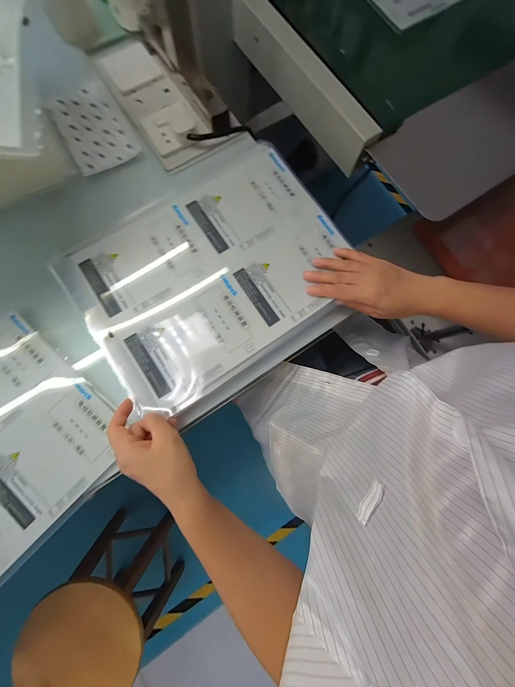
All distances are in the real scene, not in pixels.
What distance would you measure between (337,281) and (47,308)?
1.460ft

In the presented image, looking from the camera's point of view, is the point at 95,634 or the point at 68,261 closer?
the point at 68,261

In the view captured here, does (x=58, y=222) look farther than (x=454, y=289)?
Yes

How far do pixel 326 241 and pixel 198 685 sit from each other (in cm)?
194.3

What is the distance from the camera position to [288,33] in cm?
46.2

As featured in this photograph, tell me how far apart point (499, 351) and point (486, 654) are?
242 millimetres

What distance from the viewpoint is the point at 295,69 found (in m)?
0.47

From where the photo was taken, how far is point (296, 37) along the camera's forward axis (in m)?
0.47

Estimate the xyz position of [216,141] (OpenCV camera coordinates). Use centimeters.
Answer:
(-7.4, -36.5, 45.7)

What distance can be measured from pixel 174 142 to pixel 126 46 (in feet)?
0.82

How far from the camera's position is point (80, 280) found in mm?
367

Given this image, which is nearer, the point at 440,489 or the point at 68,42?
the point at 440,489

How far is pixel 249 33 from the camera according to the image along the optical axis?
0.51m

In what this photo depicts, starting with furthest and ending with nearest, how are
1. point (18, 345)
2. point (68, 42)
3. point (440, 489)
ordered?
point (68, 42) → point (18, 345) → point (440, 489)

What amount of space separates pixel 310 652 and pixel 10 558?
40.2cm

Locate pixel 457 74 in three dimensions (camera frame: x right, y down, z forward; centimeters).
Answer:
(55.7, -75.0, 70.5)

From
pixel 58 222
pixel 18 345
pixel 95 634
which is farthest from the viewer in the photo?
pixel 95 634

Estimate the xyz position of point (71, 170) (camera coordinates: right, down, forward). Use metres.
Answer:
(-0.303, -0.283, 0.413)

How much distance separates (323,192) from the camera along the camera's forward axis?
134.2cm

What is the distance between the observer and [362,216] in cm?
141.7

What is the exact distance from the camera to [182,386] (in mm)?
346

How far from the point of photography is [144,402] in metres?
0.34

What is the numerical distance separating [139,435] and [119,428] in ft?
0.08
